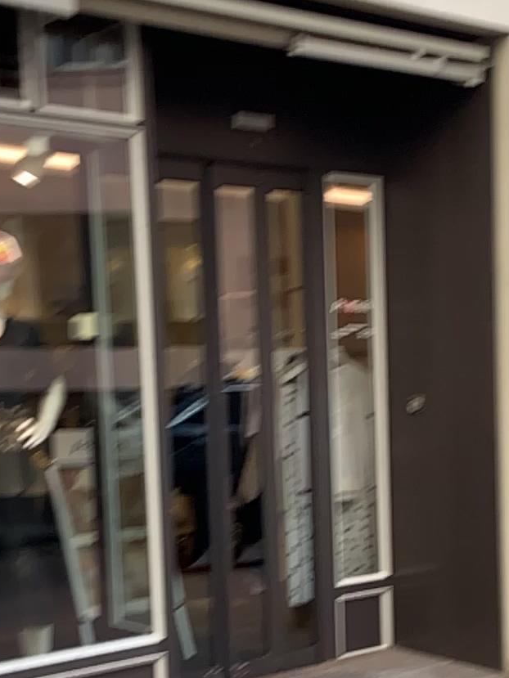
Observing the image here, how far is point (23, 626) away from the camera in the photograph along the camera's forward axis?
4620 mm

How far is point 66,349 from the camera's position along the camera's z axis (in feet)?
16.4

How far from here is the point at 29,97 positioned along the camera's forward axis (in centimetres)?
456

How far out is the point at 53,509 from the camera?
478 centimetres
